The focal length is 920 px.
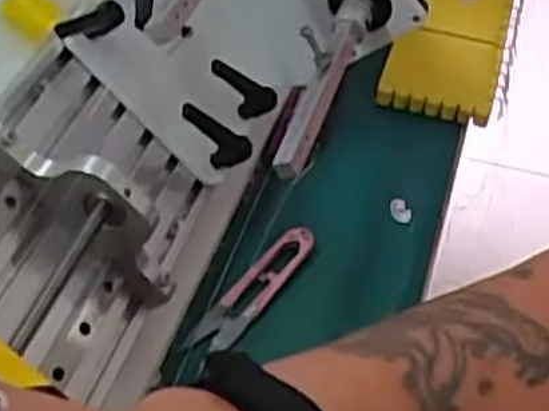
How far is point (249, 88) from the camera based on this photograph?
1.719 feet

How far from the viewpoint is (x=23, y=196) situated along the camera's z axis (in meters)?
0.422

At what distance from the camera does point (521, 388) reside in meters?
0.349

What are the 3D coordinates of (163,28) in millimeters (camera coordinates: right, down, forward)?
(-47, -75, 387)

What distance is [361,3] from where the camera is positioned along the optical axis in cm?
50.8

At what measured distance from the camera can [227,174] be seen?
1.695 ft

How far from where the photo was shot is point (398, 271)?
53.4 cm

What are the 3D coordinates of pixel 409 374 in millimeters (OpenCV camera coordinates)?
(48, 60, 326)

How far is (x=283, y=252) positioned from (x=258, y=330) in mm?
52

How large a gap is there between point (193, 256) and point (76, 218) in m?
0.102

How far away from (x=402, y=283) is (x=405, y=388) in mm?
210

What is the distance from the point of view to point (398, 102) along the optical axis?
25.49 inches

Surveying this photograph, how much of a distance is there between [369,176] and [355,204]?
2.4cm

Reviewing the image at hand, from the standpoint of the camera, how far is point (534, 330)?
364mm

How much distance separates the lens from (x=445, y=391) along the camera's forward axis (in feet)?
1.082

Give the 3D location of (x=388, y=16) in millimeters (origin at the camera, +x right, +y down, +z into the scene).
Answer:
(65, -108, 518)

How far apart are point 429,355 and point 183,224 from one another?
19.2 centimetres
